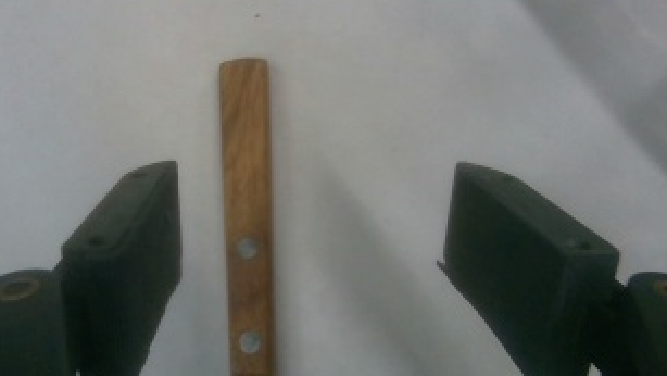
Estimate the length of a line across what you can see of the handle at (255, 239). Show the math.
Physical size ≈ 1.4 cm
Edges: (228, 240), (273, 239)
Size in pixels = √((273 − 228)² + (240 − 239)²) = 45 px
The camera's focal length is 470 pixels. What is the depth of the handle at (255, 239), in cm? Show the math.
Distance = focal length × physical size ÷ size in pixels = 470 × 1.4 ÷ 45 = 14.6 cm
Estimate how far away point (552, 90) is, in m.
0.154
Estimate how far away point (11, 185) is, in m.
0.164
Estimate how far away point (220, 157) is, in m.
0.159
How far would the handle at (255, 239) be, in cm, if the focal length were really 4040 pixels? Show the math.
Distance = focal length × physical size ÷ size in pixels = 4040 × 1.4 ÷ 45 = 125.7 cm
